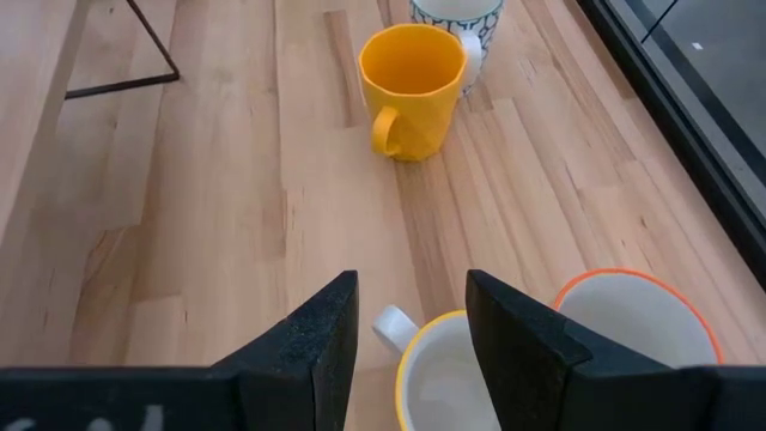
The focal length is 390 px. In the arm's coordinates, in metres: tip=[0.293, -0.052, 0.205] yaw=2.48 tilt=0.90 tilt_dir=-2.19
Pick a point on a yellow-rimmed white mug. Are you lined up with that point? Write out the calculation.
Yellow-rimmed white mug: at (443, 395)
Spot straight below the gripper: (415, 359)
Error right in the image ≈ 0.019 m
Error up in the image ≈ -0.011 m
Image right, in the arm's axes = (cos(yaw), sin(yaw)) = (cos(2.48), sin(2.48)) = (-0.789, 0.614)
Image up, in the arm's axes = (-sin(yaw), cos(yaw)) = (-0.614, -0.789)
Move = error right × image right + error up × image up = 0.019 × (-0.789, 0.614) + (-0.011) × (-0.614, -0.789) = (-0.008, 0.020) m
Goal = tip + move = (0.293, -0.052) + (-0.008, 0.020) = (0.285, -0.032) m
Distance to move = √((-0.008)² + 0.020²) = 0.022 m
Lined up (within 0.02 m)? 0.022 ≥ 0.02, so no
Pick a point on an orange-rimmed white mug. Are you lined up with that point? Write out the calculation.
Orange-rimmed white mug: at (615, 299)
Spot straight below the gripper: (415, 359)
Error right in the image ≈ 0.119 m
Error up in the image ≈ 0.034 m
Image right, in the arm's axes = (cos(yaw), sin(yaw)) = (cos(2.48), sin(2.48)) = (-0.789, 0.614)
Image up, in the arm's axes = (-sin(yaw), cos(yaw)) = (-0.614, -0.789)
Move = error right × image right + error up × image up = 0.119 × (-0.789, 0.614) + 0.034 × (-0.614, -0.789) = (-0.115, 0.046) m
Goal = tip + move = (0.293, -0.052) + (-0.115, 0.046) = (0.178, -0.006) m
Distance to move = √((-0.115)² + 0.046²) = 0.124 m
Lined up (within 0.02 m)? 0.124 ≥ 0.02, so no
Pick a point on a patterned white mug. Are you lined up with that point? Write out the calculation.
Patterned white mug: at (476, 22)
Spot straight below the gripper: (415, 359)
Error right in the image ≈ 0.064 m
Error up in the image ≈ 0.277 m
Image right, in the arm's axes = (cos(yaw), sin(yaw)) = (cos(2.48), sin(2.48)) = (-0.789, 0.614)
Image up, in the arm's axes = (-sin(yaw), cos(yaw)) = (-0.614, -0.789)
Move = error right × image right + error up × image up = 0.064 × (-0.789, 0.614) + 0.277 × (-0.614, -0.789) = (-0.221, -0.179) m
Goal = tip + move = (0.293, -0.052) + (-0.221, -0.179) = (0.072, -0.231) m
Distance to move = √((-0.221)² + (-0.179)²) = 0.284 m
Lined up (within 0.02 m)? 0.284 ≥ 0.02, so no
